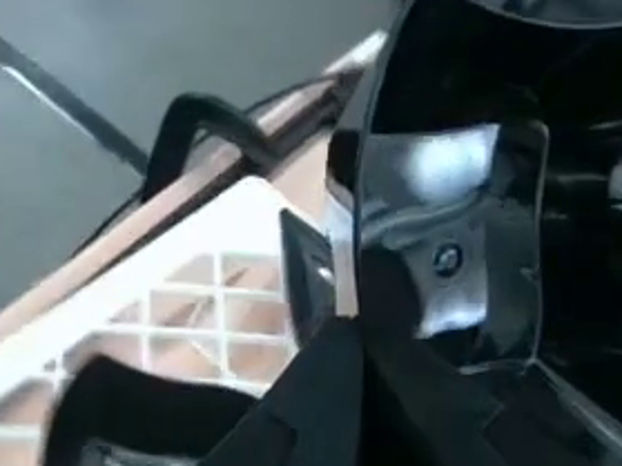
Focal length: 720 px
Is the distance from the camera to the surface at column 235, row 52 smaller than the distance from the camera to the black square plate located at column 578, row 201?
No.

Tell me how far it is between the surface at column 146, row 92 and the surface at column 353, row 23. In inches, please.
roughly 31.6 in

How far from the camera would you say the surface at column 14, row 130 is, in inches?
About 62.6 in.

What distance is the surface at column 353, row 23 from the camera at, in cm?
Depth: 229.6 cm.

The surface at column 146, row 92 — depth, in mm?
1801 mm.

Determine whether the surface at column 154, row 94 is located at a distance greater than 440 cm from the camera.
No.

